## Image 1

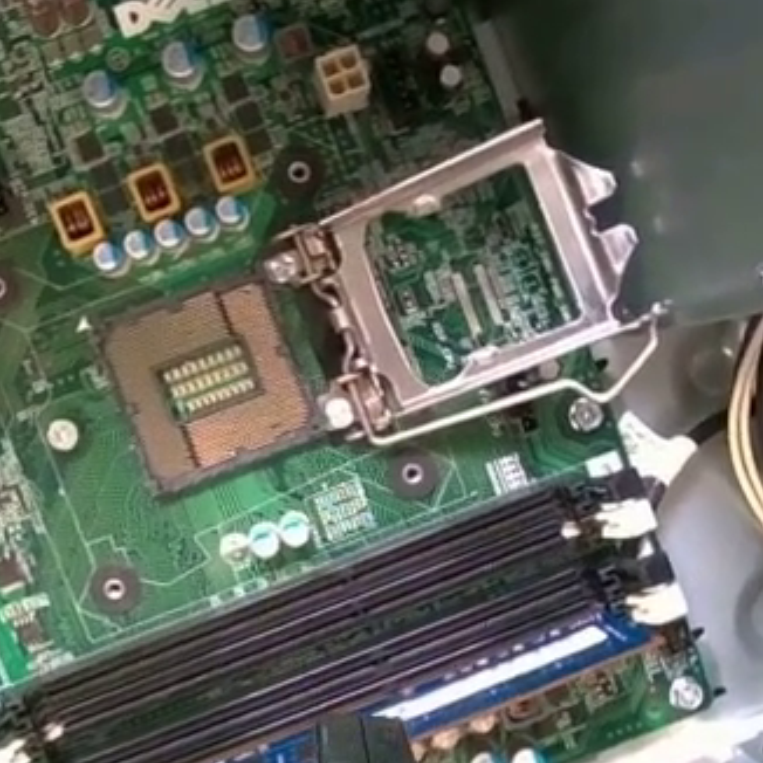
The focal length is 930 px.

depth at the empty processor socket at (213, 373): 215 millimeters
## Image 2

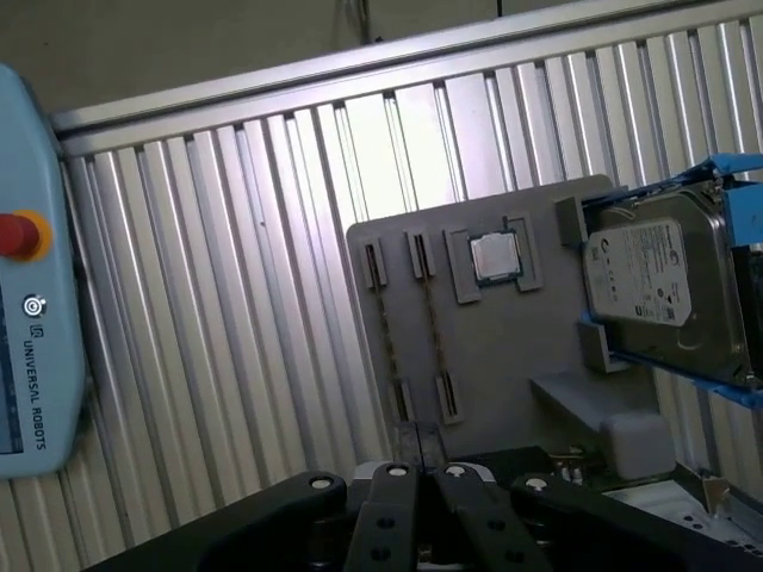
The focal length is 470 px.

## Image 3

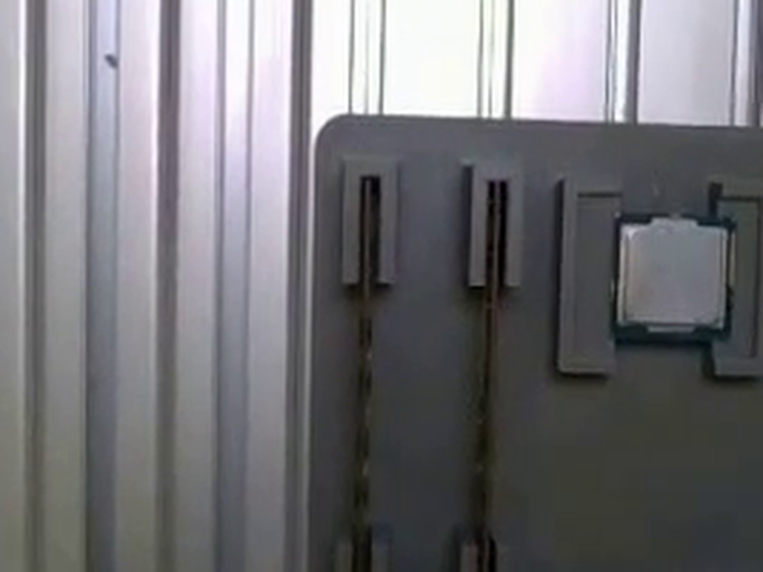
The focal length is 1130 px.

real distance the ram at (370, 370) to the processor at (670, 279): 93 millimeters
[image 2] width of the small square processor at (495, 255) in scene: 33 millimeters
